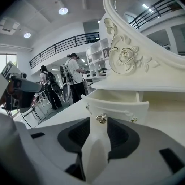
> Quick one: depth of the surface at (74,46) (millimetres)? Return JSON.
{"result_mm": 2746}
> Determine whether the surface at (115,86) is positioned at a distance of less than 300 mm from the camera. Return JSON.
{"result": true}
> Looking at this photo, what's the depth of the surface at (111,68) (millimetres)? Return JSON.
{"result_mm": 242}
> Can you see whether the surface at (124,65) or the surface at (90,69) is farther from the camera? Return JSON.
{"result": "surface at (90,69)"}
